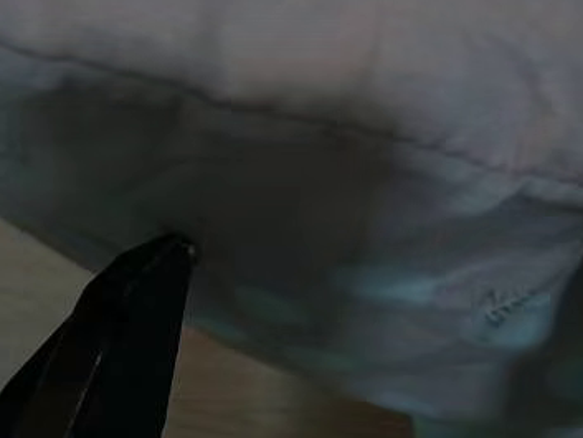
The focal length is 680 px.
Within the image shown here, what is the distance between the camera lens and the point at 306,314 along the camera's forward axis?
4.64 inches

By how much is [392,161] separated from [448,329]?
3.9 cm

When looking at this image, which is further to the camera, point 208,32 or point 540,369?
point 540,369

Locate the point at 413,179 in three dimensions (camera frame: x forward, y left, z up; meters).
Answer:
(0.093, -0.017, 0.006)

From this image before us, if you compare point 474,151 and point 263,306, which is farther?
point 263,306

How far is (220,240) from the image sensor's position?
107mm

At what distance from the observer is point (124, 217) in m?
0.11

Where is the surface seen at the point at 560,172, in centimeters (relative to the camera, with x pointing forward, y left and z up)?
(9.4, -3.9, 0.7)

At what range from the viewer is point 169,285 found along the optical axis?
9.6 centimetres

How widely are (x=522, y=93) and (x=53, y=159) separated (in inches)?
2.70

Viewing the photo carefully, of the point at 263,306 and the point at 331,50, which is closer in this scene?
the point at 331,50

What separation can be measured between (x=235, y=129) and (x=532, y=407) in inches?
3.28

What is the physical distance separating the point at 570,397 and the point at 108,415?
3.43 inches

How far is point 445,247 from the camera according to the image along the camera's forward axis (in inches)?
4.01

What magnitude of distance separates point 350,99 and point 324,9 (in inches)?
0.63

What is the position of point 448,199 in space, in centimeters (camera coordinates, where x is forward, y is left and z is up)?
(9.5, -2.2, 0.3)

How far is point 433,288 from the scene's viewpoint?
0.356 feet

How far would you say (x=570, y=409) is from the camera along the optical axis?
0.13 m

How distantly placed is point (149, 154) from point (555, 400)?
0.290 ft

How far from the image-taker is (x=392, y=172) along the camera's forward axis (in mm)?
92

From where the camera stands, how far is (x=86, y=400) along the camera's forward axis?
7.6 centimetres
